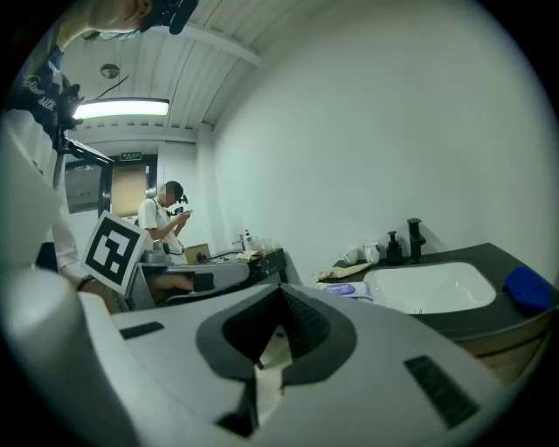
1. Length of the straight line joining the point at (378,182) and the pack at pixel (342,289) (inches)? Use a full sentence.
The distance of the point at (378,182) from the pack at pixel (342,289) is about 19.9 inches.
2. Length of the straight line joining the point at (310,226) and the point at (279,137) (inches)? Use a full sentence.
The distance of the point at (310,226) from the point at (279,137) is about 27.9 inches.
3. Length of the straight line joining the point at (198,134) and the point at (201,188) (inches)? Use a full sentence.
The distance of the point at (198,134) from the point at (201,188) is about 35.8 inches.
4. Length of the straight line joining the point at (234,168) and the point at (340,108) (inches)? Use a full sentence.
The distance of the point at (234,168) from the point at (340,108) is about 46.2 inches.
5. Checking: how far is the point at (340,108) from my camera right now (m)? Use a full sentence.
The distance from the camera to the point at (340,108) is 0.564 metres.
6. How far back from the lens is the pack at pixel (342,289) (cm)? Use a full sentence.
From the lens, the pack at pixel (342,289) is about 37.5 centimetres away.
